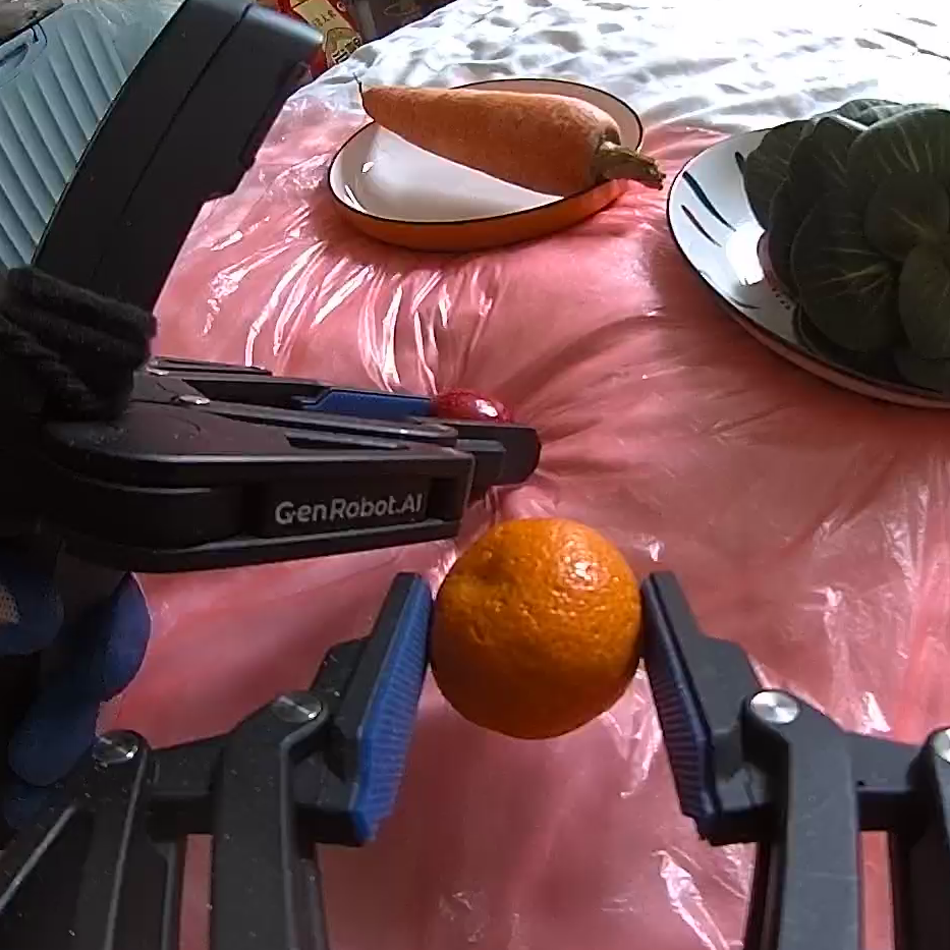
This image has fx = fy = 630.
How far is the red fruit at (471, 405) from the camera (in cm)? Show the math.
True size ≈ 2.4 cm
Opposite edges: (433, 403), (506, 408)
Size in pixels = √((506 − 433)² + (408 − 403)²) = 73 px
Depth = focal length × true size ÷ size in pixels = 630 × 2.4 ÷ 73 = 20.7 cm
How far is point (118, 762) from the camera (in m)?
0.060
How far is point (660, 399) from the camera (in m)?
0.201
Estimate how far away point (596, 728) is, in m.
0.131
